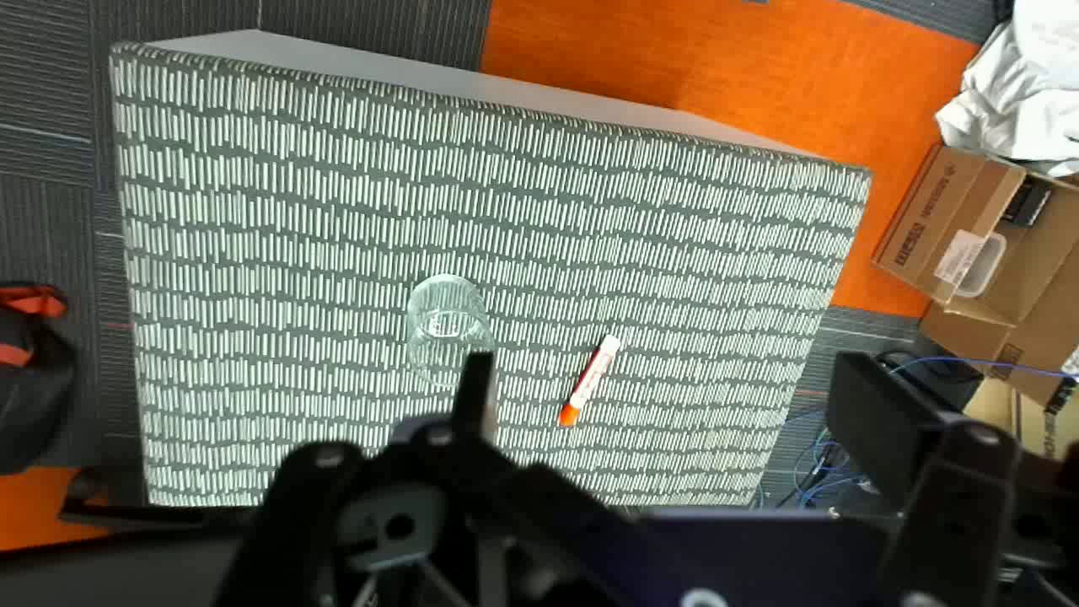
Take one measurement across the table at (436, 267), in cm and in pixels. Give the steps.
True span ≈ 74.2 cm
Opposite edges: (125, 267), (841, 268)
Apparent span = √((841 − 125)² + (268 − 267)²) = 716 px
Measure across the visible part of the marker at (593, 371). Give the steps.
True span ≈ 12.2 cm
Opposite edges: (561, 426), (614, 337)
Apparent span = √((614 − 561)² + (426 − 337)²) = 104 px
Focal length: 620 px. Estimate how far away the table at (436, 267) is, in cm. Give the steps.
Distance from the camera = focal length × true span ÷ apparent span = 620 × 74.2 ÷ 716 = 64.3 cm
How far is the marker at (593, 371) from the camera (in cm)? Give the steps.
Distance from the camera = focal length × true span ÷ apparent span = 620 × 12.2 ÷ 104 = 72.7 cm
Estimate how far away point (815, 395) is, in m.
1.615
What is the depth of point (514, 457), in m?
0.751
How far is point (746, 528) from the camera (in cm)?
9.4
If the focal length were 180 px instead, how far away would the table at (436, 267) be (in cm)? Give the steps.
Distance from the camera = focal length × true span ÷ apparent span = 180 × 74.2 ÷ 716 = 18.7 cm
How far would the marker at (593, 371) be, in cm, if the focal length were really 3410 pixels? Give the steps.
Distance from the camera = focal length × true span ÷ apparent span = 3410 × 12.2 ÷ 104 = 400.0 cm
